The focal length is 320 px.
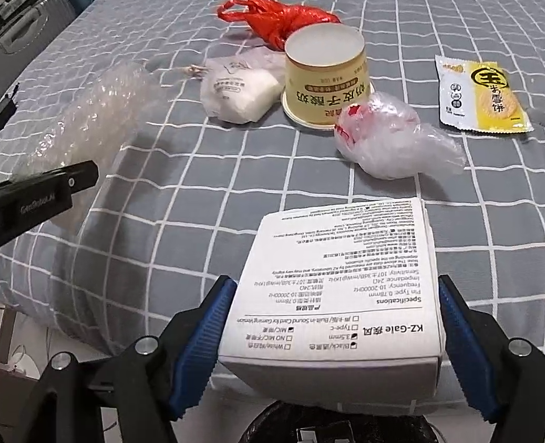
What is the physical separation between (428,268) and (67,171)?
0.210 metres

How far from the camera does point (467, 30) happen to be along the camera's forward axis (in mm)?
320

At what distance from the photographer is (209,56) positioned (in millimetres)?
374

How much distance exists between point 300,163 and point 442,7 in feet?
1.267

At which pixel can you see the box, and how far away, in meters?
(340, 283), 0.101 meters

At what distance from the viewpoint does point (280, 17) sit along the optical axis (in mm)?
305

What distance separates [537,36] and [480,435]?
2.514 ft

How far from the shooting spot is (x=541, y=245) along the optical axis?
0.167 m

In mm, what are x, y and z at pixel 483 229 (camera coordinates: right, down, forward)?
(142, 7, 186)

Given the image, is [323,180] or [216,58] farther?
[216,58]

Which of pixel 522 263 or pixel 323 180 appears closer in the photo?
pixel 522 263

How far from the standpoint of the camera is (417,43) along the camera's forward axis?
12.36 inches

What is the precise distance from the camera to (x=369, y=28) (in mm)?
350

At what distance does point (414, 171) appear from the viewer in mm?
195

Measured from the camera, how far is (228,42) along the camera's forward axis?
38.4cm

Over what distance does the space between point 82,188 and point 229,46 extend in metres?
0.282

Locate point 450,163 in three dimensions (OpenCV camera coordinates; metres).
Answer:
(0.106, -0.034, 0.172)
